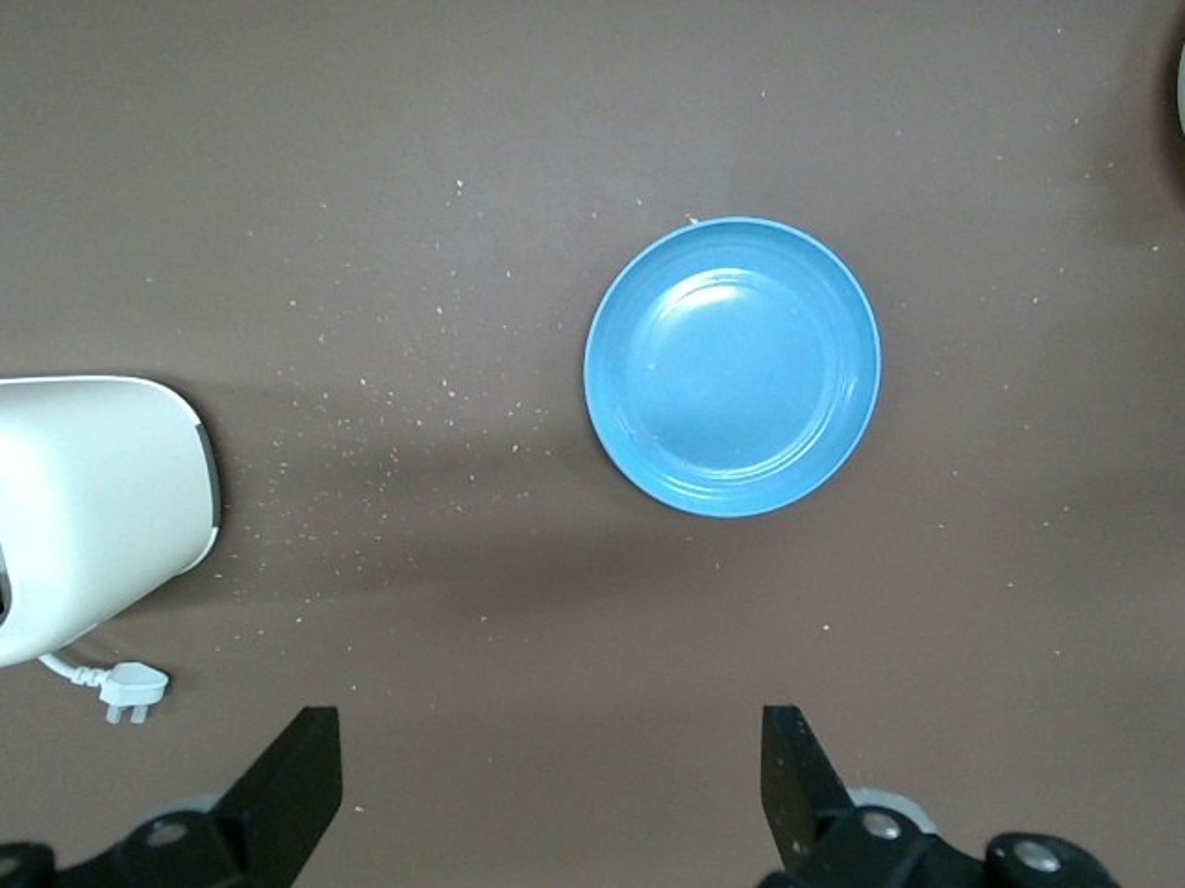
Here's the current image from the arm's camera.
Width-wise, the blue plate comes in at 20 centimetres.
The distance from the camera to the blue plate is 49 centimetres.
